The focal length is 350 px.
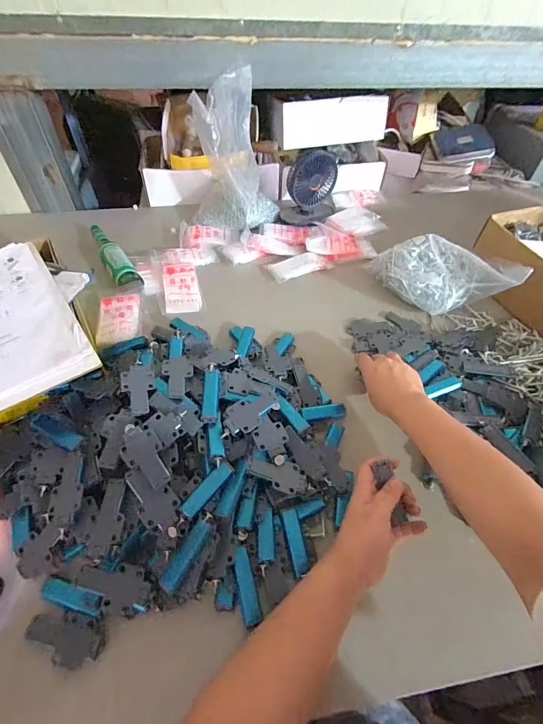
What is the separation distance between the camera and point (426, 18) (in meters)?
0.728

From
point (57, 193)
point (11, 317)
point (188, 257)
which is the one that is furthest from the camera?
point (57, 193)

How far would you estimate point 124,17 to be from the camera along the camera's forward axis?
26.08 inches

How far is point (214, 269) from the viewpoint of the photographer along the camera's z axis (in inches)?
29.81

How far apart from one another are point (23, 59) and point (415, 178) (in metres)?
1.014

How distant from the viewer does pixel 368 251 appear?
80.4cm

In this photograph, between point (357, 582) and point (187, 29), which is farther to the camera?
point (187, 29)

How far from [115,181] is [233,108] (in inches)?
24.18

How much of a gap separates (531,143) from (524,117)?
110 mm

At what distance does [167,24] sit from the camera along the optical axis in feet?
2.216

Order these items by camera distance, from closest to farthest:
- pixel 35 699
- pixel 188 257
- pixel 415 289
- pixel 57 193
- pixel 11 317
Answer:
pixel 35 699 < pixel 11 317 < pixel 415 289 < pixel 188 257 < pixel 57 193

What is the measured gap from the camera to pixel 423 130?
1.093 metres

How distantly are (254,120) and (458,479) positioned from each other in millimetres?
938

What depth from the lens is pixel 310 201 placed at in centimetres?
83.2

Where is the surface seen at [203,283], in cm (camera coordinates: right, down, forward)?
(-14.0, -16.1, 72.8)

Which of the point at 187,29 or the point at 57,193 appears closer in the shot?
the point at 187,29

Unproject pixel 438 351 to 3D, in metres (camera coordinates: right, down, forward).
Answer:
(0.294, -0.018, 0.625)

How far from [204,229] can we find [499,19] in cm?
77.3

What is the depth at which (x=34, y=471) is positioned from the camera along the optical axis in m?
0.419

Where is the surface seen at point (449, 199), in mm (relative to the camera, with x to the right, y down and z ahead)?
(520, -475, 1037)

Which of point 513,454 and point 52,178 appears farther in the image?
point 52,178

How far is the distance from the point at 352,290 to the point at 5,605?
28.06 inches

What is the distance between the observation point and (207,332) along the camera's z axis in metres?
0.636
